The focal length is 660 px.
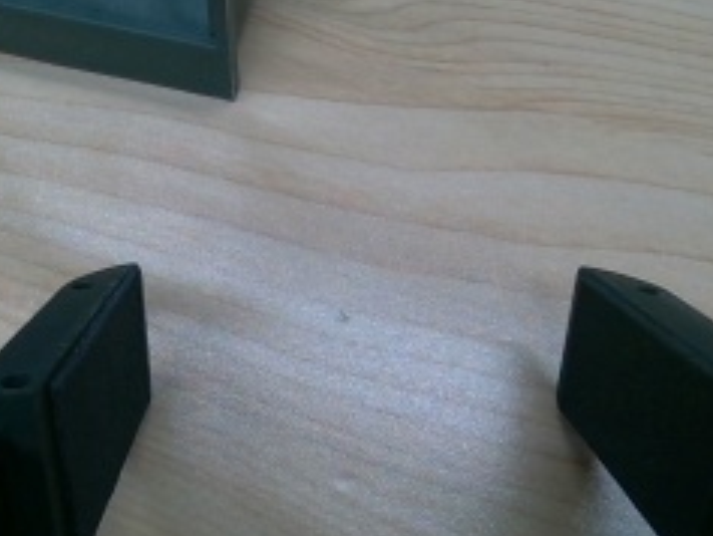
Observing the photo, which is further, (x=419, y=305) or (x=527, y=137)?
(x=527, y=137)

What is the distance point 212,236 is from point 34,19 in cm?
5.9

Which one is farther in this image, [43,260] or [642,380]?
[43,260]

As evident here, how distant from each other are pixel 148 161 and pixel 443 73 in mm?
64

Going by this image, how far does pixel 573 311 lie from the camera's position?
0.091 metres

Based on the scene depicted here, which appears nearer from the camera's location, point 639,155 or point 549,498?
point 549,498

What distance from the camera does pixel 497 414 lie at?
0.344 feet

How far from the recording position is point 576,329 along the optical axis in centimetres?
9.0

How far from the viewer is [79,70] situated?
0.136 metres

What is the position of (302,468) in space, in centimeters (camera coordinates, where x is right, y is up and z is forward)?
(-0.8, -3.0, 9.8)

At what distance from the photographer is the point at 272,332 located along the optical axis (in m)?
0.109

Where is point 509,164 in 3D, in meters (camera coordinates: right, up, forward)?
(0.030, 0.020, 0.131)

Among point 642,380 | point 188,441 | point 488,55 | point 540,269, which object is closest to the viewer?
point 642,380

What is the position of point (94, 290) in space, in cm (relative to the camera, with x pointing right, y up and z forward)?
(-3.3, -0.3, 8.1)

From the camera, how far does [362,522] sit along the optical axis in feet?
0.310

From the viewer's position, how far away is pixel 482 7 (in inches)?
6.07

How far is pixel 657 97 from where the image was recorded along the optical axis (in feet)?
0.469

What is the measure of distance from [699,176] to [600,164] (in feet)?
0.063

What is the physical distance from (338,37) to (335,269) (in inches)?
2.32

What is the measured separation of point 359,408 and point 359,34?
0.281 feet

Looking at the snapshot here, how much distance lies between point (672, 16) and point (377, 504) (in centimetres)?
13.0

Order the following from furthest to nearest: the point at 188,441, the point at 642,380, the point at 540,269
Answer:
1. the point at 540,269
2. the point at 188,441
3. the point at 642,380

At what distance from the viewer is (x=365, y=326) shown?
111 mm
